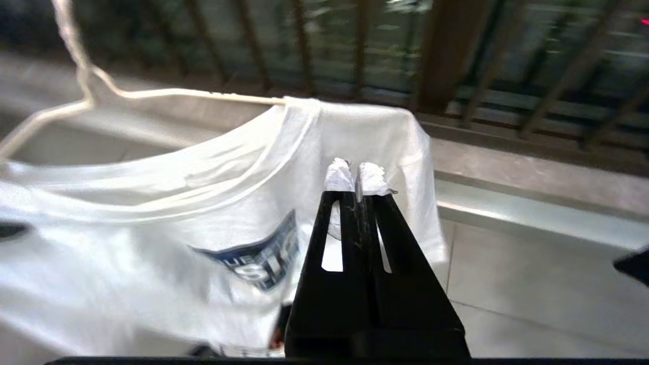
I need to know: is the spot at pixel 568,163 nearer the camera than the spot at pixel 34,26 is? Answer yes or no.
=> Yes.
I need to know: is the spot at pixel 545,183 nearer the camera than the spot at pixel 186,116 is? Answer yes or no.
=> Yes.
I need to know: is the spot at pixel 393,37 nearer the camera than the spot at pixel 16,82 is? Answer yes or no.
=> Yes.
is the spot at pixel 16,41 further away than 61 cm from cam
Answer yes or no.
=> Yes.
